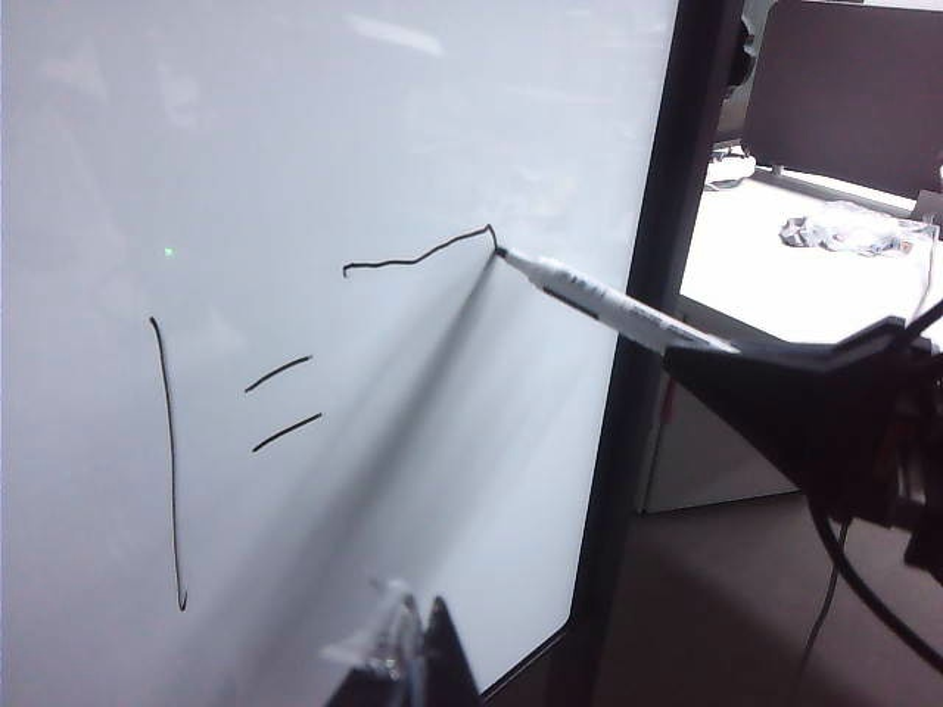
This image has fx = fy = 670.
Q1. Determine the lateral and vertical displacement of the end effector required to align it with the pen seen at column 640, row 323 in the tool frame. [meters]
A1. 0.072 m right, 0.043 m down

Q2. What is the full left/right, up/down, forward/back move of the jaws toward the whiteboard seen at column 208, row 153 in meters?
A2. 0.075 m left, 0.034 m up, 0.142 m forward

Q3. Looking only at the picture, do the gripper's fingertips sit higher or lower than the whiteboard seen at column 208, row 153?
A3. lower

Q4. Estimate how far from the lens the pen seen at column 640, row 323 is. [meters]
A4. 0.277 m

